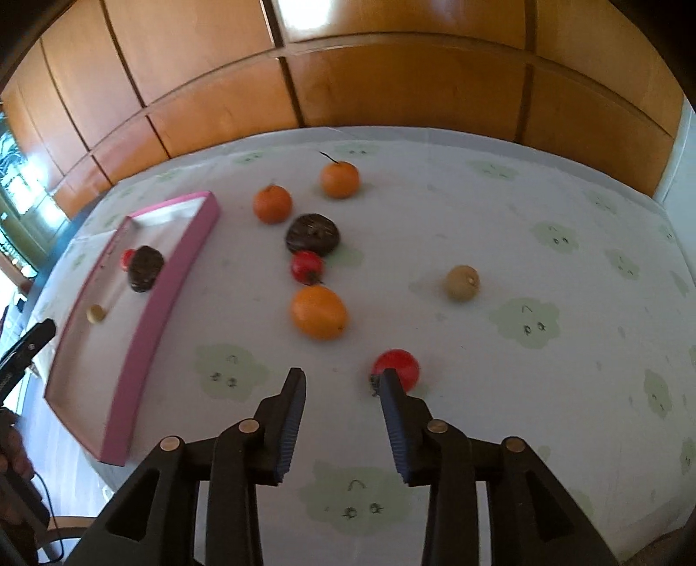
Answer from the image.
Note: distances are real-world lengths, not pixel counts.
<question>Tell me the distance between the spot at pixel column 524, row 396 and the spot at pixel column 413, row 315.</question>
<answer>Straight line: 100 mm.</answer>
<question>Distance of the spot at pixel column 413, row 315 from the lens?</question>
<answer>Roughly 186 mm.</answer>
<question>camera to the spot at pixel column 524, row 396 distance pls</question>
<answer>141 mm.</answer>
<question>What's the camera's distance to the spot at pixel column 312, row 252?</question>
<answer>206 mm from the camera.</answer>
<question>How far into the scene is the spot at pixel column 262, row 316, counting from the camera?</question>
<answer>203 mm, roughly.</answer>
